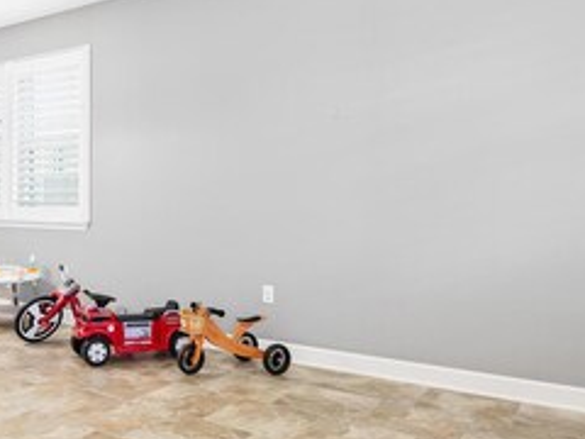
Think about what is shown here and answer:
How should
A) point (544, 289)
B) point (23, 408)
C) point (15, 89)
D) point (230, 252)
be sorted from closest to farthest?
point (23, 408), point (544, 289), point (230, 252), point (15, 89)

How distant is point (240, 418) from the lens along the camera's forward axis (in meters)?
3.39

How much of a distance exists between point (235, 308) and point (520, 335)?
176 cm

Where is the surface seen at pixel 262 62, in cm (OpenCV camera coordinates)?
(-25, -113, 464)

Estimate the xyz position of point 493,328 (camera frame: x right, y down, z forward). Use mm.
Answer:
(1044, 604, 4120)

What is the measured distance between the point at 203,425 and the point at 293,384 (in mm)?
963

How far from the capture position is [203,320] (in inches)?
164

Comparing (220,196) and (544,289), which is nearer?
(544,289)

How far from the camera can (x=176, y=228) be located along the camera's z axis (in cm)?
495

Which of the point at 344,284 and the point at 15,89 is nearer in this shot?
the point at 344,284

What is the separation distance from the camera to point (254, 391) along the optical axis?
3881 millimetres

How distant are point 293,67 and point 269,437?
2513mm

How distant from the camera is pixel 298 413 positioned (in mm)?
3547

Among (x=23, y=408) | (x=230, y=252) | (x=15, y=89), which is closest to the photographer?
(x=23, y=408)

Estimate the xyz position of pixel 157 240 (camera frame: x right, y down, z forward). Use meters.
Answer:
(-1.10, 0.17, 5.02)

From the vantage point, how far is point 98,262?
5.28 metres

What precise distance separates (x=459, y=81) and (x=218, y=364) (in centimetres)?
233

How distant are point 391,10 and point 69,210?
119 inches

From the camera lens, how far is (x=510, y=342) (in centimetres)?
409

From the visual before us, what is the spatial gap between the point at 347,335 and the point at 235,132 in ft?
5.23

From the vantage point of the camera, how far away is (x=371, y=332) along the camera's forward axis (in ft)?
14.4

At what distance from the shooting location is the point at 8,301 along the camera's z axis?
5.80 metres
